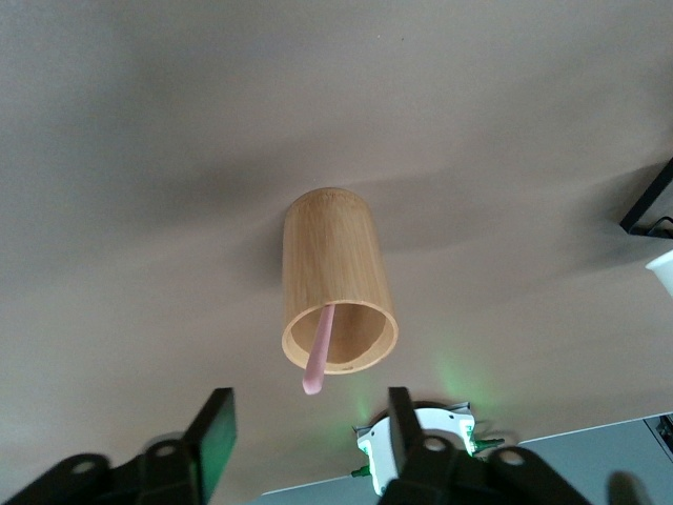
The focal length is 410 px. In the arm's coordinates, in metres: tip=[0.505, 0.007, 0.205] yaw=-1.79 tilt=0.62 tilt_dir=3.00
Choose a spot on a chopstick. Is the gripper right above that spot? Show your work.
Chopstick: at (319, 352)
Going straight down, the gripper lands at: (311, 373)
Gap right in the image ≈ 0.003 m
Gap up in the image ≈ -0.004 m
Image right, in the arm's axes = (cos(yaw), sin(yaw)) = (cos(-1.79), sin(-1.79)) = (-0.217, -0.976)
Image up, in the arm's axes = (-sin(yaw), cos(yaw)) = (0.976, -0.217)
Move = gap right × image right + gap up × image up = 0.003 × (-0.217, -0.976) + (-0.004) × (0.976, -0.217) = (-0.005, -0.002) m
Goal = tip + move = (0.505, 0.007) + (-0.005, -0.002) = (0.500, 0.005) m
Length of the move = √((-0.005)² + (-0.002)²) = 0.005 m
Lined up (within 0.02 m)? 0.005 < 0.02, so yes
